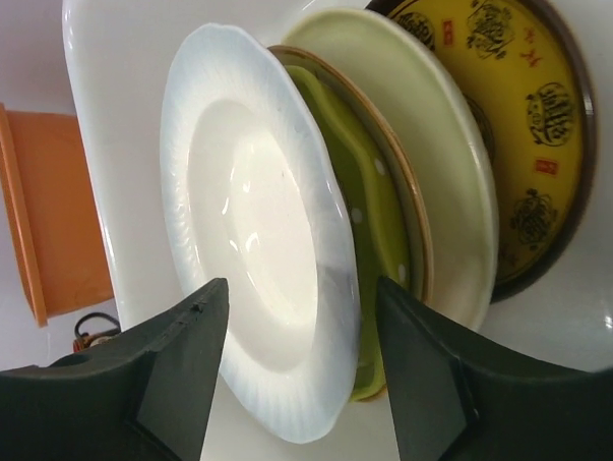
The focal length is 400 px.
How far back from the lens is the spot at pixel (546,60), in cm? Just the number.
13.5
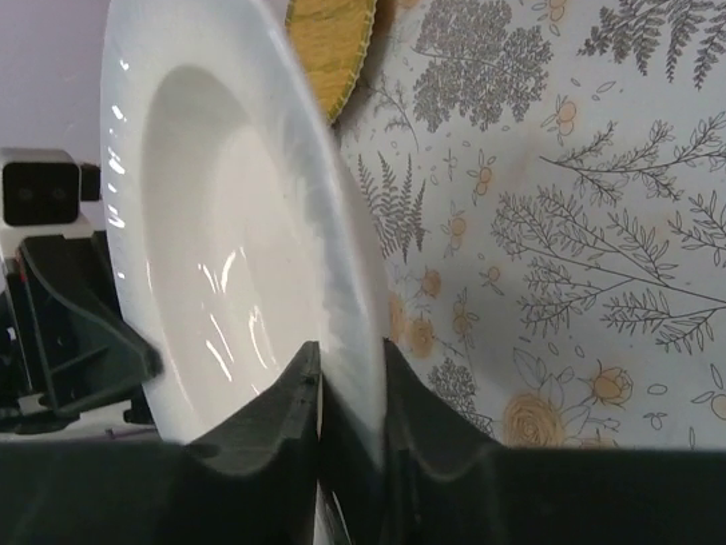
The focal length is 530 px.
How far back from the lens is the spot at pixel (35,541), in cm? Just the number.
3.0
